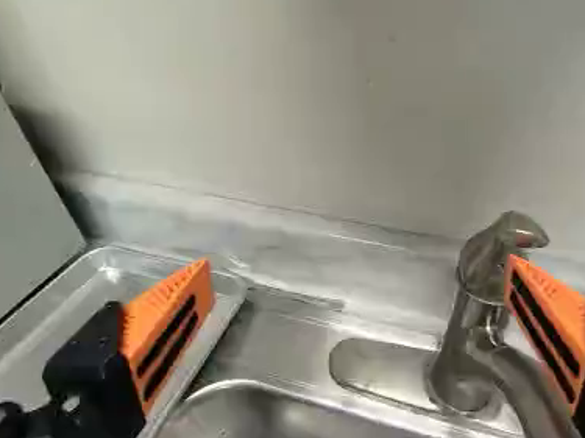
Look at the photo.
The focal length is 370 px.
Depth reading at the metal tray at (17, 360)? Give it in inches. Number only. 17.8
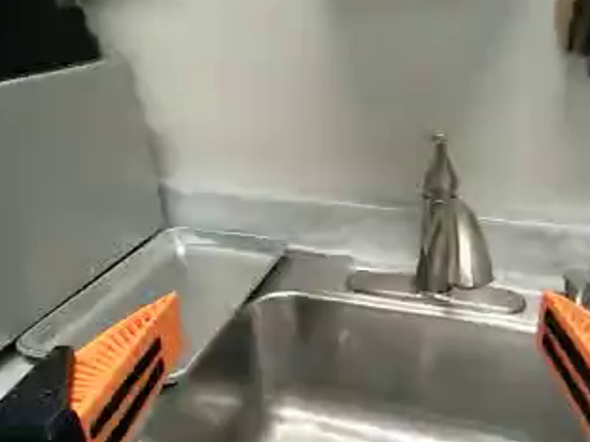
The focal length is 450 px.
Depth reading at the curved brushed-metal faucet at (452, 238)? Give it in inches. Number only. 22.3
